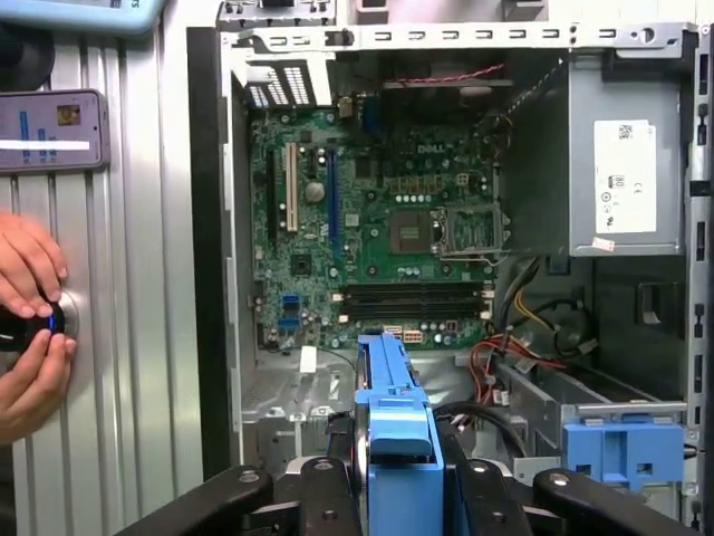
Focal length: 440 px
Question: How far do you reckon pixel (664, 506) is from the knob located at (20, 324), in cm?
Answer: 56.1 centimeters

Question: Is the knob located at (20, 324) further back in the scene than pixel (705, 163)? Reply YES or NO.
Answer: YES

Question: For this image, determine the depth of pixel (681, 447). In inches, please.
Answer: 11.8 inches

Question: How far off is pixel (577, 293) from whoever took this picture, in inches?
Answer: 18.1 inches

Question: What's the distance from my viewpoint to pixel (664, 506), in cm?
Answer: 30.7 centimeters

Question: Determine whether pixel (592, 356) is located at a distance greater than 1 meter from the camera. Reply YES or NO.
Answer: NO

